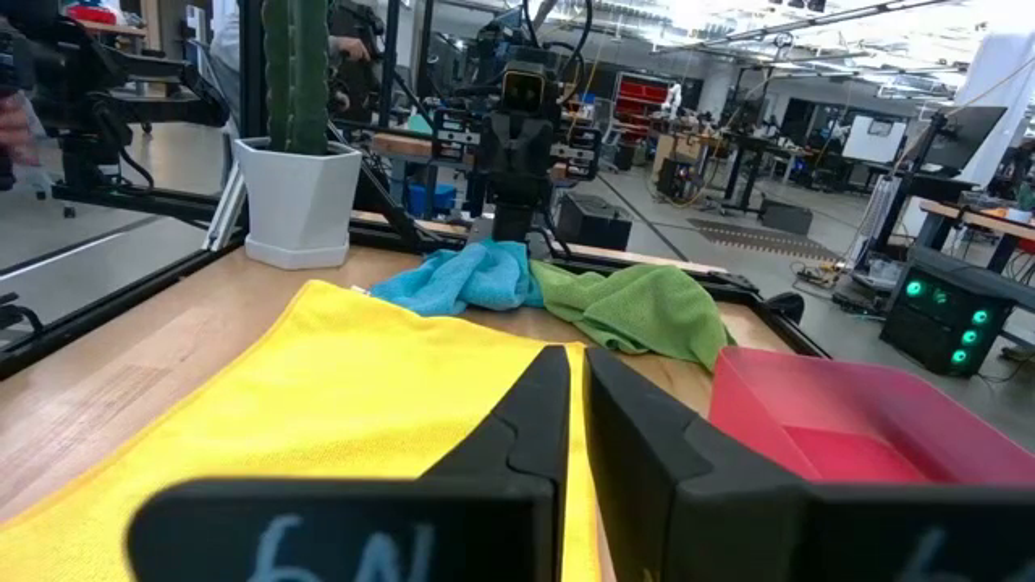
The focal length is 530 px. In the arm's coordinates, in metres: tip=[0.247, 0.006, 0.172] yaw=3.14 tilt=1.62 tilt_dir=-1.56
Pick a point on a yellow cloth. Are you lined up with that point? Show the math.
Yellow cloth: pixel (367, 382)
Where the gripper would land if it went straight down: below the picture
Offset right in the picture: about -0.107 m
Offset up in the picture: about 0.290 m
Picture right, in the arm's axes = (cos(yaw), sin(yaw)) = (cos(3.14), sin(3.14)) = (-1.000, 0.002)
Picture up, in the arm's axes = (-sin(yaw), cos(yaw)) = (-0.002, -1.000)
Move = offset right * picture right + offset up * picture up = -0.107 * (-1.000, 0.002) + 0.290 * (-0.002, -1.000) = (0.106, -0.290) m
Target = tip + move = (0.247, 0.006) + (0.106, -0.290) = (0.353, -0.284) m
Distance to move = sqrt(0.106^2 + (-0.290)^2) = 0.309 m
Lined up (within 0.02 m)? 0.309 >= 0.02, so no
